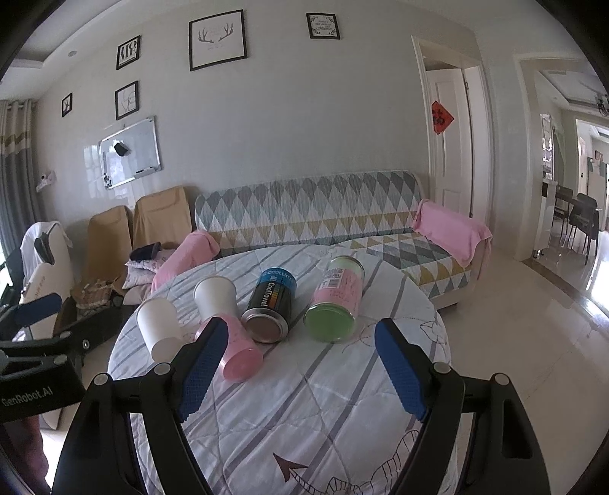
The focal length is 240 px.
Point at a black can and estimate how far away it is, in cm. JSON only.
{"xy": [265, 320], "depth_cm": 28.7}
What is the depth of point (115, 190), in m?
1.40
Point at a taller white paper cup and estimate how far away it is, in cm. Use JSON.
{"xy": [157, 315], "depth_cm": 28.4}
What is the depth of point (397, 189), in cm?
148.1
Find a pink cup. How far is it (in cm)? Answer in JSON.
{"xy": [242, 360], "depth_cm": 23.6}
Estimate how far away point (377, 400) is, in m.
0.20
